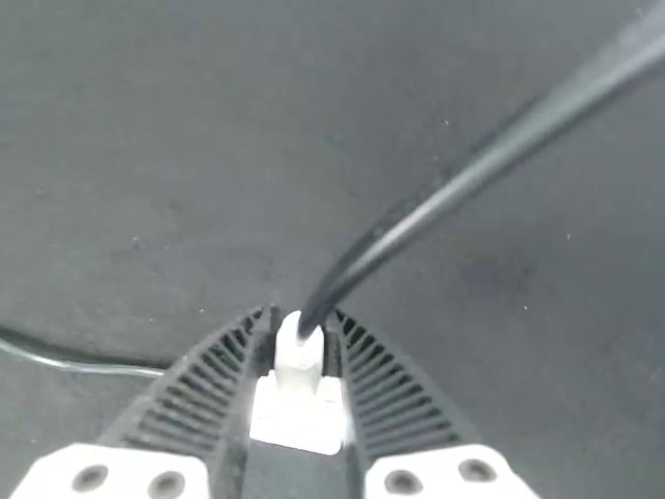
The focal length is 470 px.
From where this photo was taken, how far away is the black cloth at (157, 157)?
20.9cm
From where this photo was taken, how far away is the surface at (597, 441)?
19.9cm
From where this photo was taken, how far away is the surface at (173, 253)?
21.0cm
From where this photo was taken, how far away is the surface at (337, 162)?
20.4cm
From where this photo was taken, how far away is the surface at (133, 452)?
7.7cm
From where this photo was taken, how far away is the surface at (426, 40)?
20.0cm
